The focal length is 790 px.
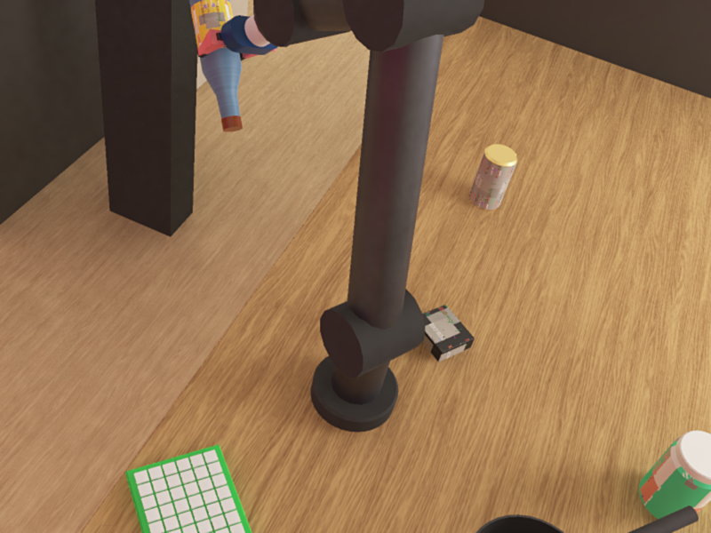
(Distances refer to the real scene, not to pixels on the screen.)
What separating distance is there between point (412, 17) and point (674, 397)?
34.53 inches

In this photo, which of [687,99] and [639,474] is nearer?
[639,474]

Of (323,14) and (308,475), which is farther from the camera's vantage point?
(308,475)

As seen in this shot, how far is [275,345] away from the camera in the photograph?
1.26 metres

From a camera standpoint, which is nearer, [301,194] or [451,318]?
[451,318]

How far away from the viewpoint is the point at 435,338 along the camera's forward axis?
4.237 feet

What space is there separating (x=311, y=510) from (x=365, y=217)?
1.374 ft

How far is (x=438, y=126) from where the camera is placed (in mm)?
1762

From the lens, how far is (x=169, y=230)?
2523 mm

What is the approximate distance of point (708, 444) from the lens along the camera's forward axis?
1.10m

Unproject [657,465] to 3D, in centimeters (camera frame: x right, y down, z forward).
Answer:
(43.8, 28.8, 114.1)

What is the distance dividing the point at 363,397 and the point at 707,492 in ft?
1.61

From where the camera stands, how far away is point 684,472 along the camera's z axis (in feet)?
3.55

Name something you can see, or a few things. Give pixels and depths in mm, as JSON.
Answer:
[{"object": "box", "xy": [445, 333], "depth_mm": 1302}, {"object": "bottle", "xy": [219, 60], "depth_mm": 1165}, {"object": "can", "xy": [492, 177], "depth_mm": 1522}]

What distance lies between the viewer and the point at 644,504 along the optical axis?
116.2 centimetres

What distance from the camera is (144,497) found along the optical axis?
1033 millimetres

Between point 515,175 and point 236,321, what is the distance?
72.9cm

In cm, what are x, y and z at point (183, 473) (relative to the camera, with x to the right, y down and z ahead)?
(-23.2, 28.0, 106.1)
